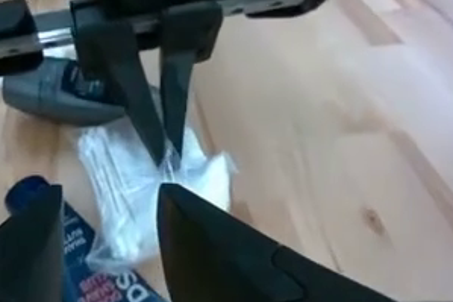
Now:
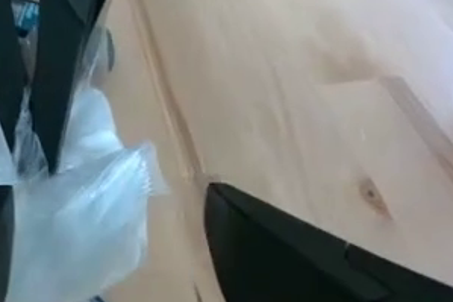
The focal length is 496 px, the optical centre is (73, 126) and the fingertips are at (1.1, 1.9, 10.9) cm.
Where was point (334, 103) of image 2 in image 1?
[346, 151]
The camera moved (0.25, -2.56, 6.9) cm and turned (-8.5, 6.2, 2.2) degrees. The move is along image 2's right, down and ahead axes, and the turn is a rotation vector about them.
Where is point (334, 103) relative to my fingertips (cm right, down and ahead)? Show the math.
In image 1: (346, 151)
Lens distortion: small
Corrected for the turn = (346, 151) rotated by (8.5, -6.2, -2.2) degrees = (280, 69)
Disparity in x = 280 − 334 = -54 px
Pixels from centre = 280 − 73 = 207 px
Depth = (focal length × move right − pixels from centre × move ahead) ÷ disparity = (496 × 0.25 − 207 × 6.9) ÷ (-54) = (124 − 1428.3) ÷ (-54) = -1304.3 ÷ (-54) = 24.2 cm
Right of the camera = (x − centre x) × depth ÷ focal length = (334 − 73) × 24.2 ÷ 496 = 12.7 cm
Down from the camera = (y − centre y) × depth ÷ focal length = (103 − 126) × 24.2 ÷ 496 = -1.1 cm
Offset = (right, down, depth) − fingertips = (12.7, -1.1, 24.2) − (1.1, 1.9, 10.9) = (11.6, -3.0, 13.3) cm
Would closing now pinch that exact spot? no
